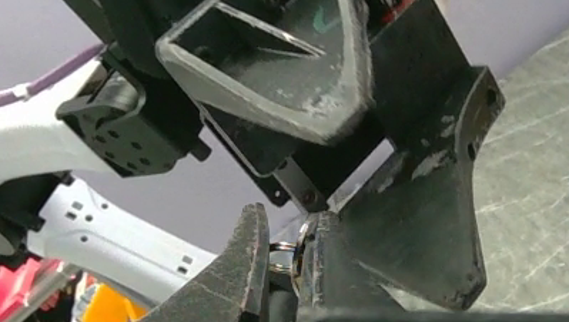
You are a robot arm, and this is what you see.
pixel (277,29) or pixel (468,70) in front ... pixel (277,29)
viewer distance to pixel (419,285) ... 17.9 cm
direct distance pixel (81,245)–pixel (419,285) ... 41.0 cm
